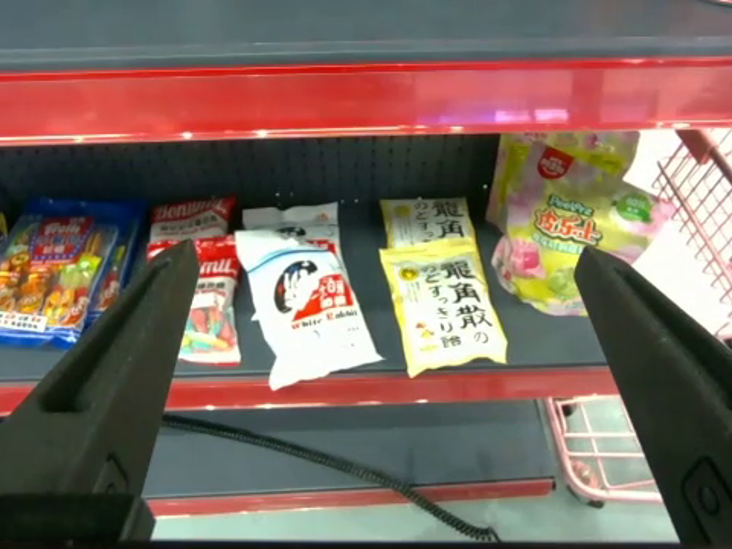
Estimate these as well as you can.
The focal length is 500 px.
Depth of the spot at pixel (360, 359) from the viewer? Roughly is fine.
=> About 20 in
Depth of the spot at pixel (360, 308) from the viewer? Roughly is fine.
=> About 22 in
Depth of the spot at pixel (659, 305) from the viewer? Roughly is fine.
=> About 4 in
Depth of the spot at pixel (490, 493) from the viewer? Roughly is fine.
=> About 30 in
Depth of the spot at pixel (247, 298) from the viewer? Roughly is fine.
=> About 22 in
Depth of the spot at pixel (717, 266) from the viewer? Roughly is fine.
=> About 20 in
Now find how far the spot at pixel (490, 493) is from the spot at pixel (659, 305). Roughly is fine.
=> About 30 in
